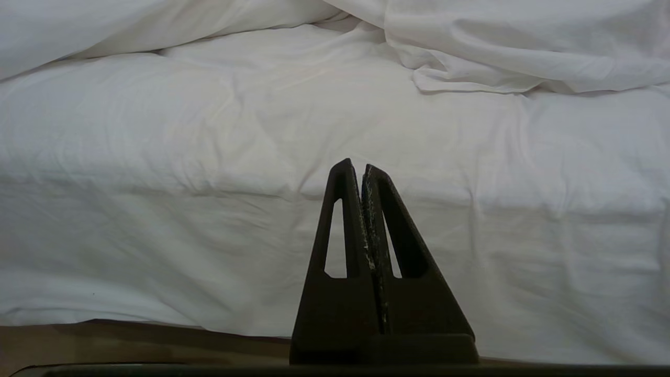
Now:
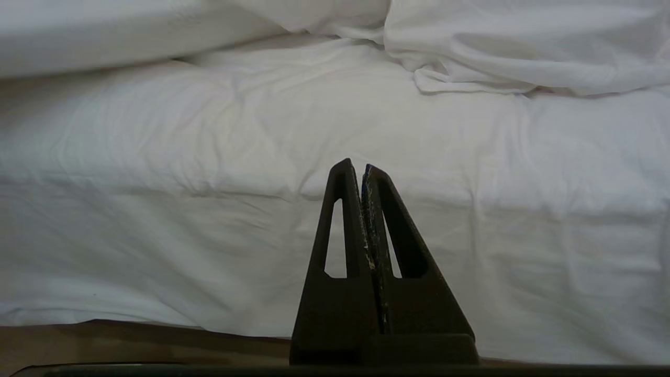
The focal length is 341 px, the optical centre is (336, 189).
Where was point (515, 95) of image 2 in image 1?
[514, 94]
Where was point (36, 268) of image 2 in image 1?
[36, 268]
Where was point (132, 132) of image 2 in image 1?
[133, 132]
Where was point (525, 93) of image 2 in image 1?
[524, 92]
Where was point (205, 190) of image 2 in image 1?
[205, 190]
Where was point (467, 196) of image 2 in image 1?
[466, 195]
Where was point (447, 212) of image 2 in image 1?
[447, 211]
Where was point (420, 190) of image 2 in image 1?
[420, 189]
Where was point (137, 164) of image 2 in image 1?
[137, 163]
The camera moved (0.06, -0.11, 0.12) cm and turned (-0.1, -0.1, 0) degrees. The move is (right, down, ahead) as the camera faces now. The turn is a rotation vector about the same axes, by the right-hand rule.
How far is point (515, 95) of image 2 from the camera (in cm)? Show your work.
Same point in image 1: (514, 94)
Lens distortion: small
Corrected for the turn = (514, 94) rotated by (0.1, 0.1, 0) degrees = (515, 93)
Parallax in y = 93 − 95 = -2 px, too small to triangulate
Depth ≈ 33.3 cm
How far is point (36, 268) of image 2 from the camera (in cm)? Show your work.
Same point in image 1: (36, 268)
Lens distortion: small
Corrected for the turn = (36, 268) rotated by (0.1, 0.1, 0) degrees = (37, 267)
Parallax in x = 37 − 36 = 1 px, too small to triangulate
Depth ≈ 44.9 cm
